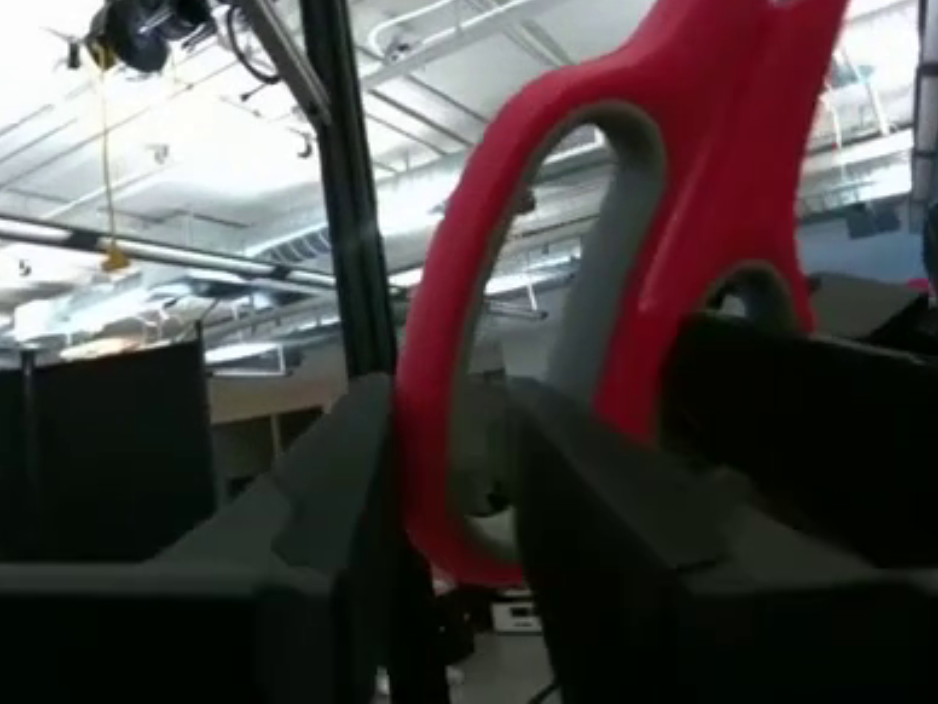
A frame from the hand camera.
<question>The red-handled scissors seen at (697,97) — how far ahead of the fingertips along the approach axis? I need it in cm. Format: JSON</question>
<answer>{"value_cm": 1.6}</answer>
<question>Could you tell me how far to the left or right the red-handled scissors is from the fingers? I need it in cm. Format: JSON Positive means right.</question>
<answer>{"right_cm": 3.6}</answer>
